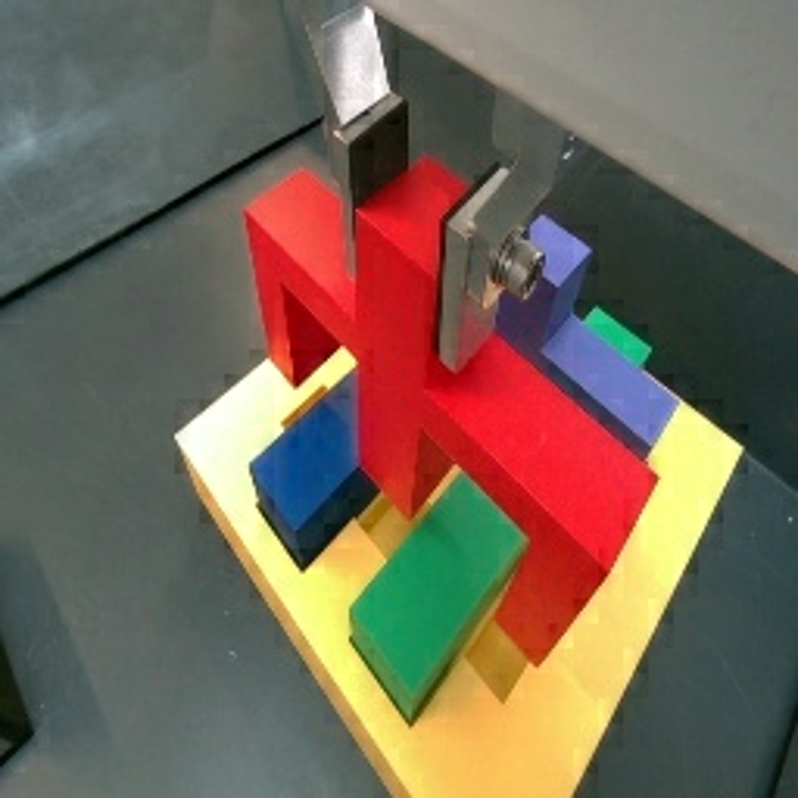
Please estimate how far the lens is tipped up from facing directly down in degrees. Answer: 39 degrees
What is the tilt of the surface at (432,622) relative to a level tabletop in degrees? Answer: 1 degree
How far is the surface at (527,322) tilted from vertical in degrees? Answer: 2 degrees
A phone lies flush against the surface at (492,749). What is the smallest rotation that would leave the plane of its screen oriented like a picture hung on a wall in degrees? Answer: 88 degrees
